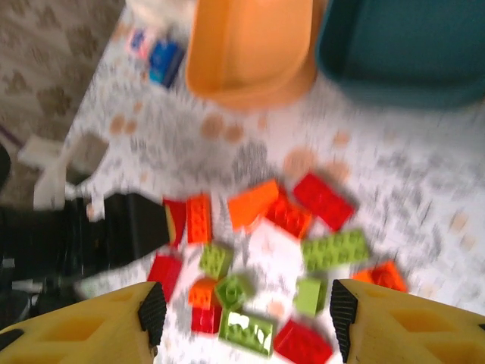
Is the orange brick @ [199, 224] positioned to the left or right of the gripper in this frame?
A: left
B: right

A

For the hand to aim right at the orange tub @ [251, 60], up or down according to its camera?
A: up
B: down

A

Relative to my fingertips, how far to the side is the orange tub?

1.2 centimetres to the right

How deep is the orange brick @ [199, 224] relative to the fingertips, in the gripper's pointing direction?
A: 47.5 centimetres
B: 13.5 centimetres
C: 7.2 centimetres
D: 25.3 centimetres

D

What distance separates the orange tub from the camera?
A: 19.6 centimetres
B: 40.8 centimetres

B

